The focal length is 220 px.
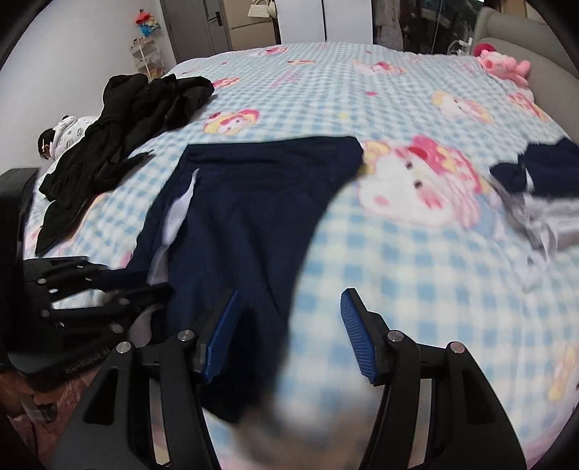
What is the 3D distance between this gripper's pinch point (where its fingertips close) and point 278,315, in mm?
19

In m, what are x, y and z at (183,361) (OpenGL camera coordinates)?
(-0.036, -0.043, -0.061)

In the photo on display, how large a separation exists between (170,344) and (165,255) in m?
0.13

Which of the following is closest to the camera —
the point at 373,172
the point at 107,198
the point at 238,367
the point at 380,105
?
the point at 238,367

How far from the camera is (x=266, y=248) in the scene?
0.17m

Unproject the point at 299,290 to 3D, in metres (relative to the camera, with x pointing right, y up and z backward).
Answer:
(0.008, -0.038, -0.151)

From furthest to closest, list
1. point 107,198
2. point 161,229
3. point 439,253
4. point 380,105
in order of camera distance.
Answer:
1. point 380,105
2. point 107,198
3. point 161,229
4. point 439,253

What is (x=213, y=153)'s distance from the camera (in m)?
0.26

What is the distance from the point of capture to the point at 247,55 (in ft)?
2.79

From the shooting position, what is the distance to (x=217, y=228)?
7.49 inches

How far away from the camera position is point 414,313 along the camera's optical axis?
0.12 meters

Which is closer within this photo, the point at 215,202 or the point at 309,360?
the point at 309,360

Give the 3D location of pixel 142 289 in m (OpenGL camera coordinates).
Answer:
(-0.102, -0.037, -0.128)

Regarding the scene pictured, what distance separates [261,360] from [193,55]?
330.8cm

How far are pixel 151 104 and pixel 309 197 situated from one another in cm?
44.5

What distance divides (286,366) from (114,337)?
104 mm

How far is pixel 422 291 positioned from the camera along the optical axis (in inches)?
5.23

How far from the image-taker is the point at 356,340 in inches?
3.55

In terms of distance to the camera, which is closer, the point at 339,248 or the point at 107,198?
the point at 339,248

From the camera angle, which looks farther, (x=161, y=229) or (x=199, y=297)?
(x=161, y=229)

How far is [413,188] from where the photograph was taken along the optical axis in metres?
0.20

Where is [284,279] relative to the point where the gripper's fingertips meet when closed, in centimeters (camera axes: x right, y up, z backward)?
(-0.4, 0.6, -2.5)

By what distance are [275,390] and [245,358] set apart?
2.8 centimetres

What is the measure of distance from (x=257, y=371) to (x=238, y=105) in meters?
0.47

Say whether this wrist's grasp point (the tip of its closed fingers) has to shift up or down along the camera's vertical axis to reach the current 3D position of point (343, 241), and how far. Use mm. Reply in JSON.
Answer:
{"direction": "up", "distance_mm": 32}

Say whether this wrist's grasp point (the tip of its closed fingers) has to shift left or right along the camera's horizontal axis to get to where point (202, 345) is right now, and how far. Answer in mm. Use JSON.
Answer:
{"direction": "left", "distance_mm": 32}

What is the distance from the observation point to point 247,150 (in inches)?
10.23
